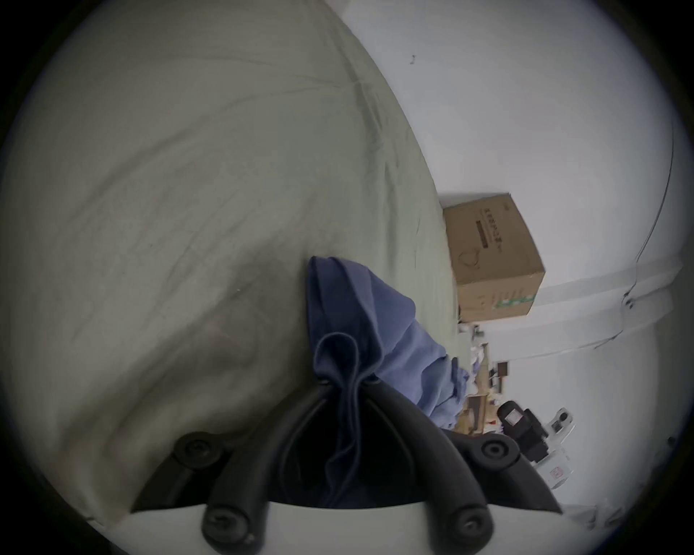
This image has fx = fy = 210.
### Along the camera's depth axis, how much farther is the spot at <493, 405> than the spot at <495, 283>?
A: 559 millimetres B: 974 millimetres
B

### Which is farther out, the spot at <502, 300> or the spot at <451, 195>?
A: the spot at <502, 300> B: the spot at <451, 195>
B

### Give the depth of the spot at <464, 335> relative to the camera.
A: 816 millimetres B: 258 millimetres C: 459 millimetres
A

### Is the spot at <388, 405> further away from the camera than the spot at <492, 340>?
A: No B: Yes
A

### Give an estimate of the distance between the spot at <388, 405> and the spot at <451, 195>.
A: 1385 millimetres B: 970 millimetres C: 680 millimetres
A

### Between the spot at <493, 405> and the spot at <464, 335>, what's the distance?
A: 2101 millimetres B: 1048 millimetres C: 2975 millimetres D: 1483 millimetres
A

